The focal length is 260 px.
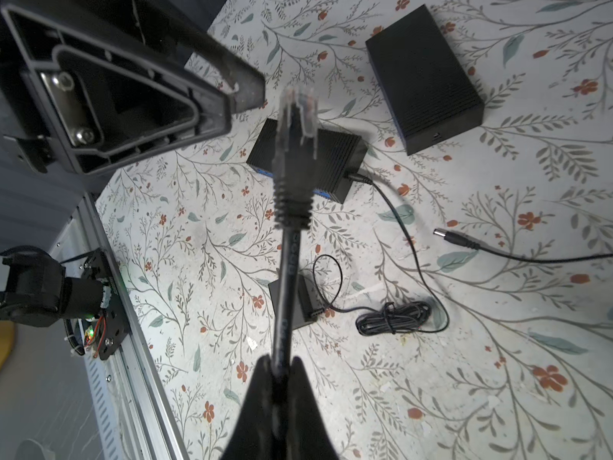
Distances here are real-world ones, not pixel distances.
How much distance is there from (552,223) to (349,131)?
19.9 centimetres

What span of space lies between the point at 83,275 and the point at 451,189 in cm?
63.3

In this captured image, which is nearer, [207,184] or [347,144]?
[347,144]

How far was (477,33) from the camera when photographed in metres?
0.282

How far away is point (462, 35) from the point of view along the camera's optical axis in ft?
0.945

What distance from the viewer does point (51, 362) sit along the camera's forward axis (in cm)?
46.3

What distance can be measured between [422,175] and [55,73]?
0.276 meters

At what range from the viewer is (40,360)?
48.0 cm

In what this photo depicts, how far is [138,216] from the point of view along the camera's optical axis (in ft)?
1.516

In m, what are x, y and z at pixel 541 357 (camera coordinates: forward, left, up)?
(0.202, -0.164, -0.084)

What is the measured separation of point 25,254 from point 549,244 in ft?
1.951

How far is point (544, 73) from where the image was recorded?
247mm

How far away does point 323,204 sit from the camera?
0.305 meters

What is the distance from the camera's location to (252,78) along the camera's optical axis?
5.16 inches

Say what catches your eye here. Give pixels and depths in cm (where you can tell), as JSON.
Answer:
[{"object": "clear plug", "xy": [296, 107]}, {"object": "counter", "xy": [483, 358], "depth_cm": 21.4}, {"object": "switch", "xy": [338, 159], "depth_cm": 28.0}]

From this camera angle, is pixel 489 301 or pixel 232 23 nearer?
pixel 489 301

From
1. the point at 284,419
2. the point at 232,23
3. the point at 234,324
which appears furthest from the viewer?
the point at 232,23

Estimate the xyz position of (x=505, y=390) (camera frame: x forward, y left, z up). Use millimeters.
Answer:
(205, -142, -108)
